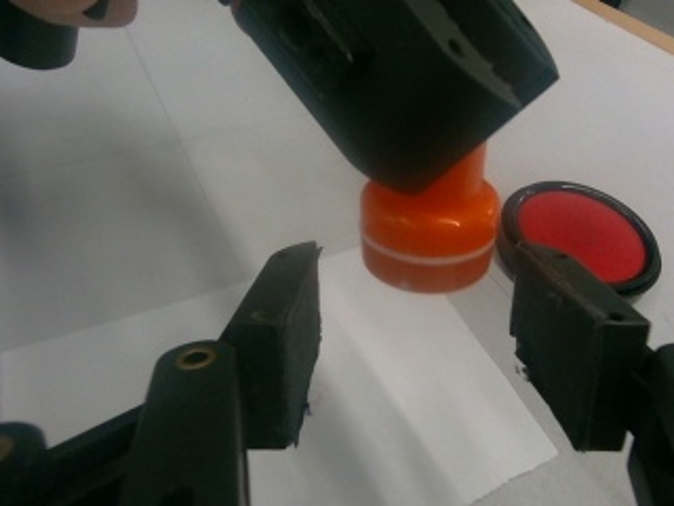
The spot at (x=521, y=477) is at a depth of five inches.
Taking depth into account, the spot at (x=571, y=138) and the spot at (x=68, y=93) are eleven inches apart.
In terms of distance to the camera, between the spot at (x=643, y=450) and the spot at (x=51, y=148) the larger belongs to the spot at (x=51, y=148).
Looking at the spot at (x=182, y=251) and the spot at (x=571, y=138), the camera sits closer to the spot at (x=182, y=251).
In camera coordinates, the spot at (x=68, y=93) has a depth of ten inches.
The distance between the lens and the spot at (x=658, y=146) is ten inches.
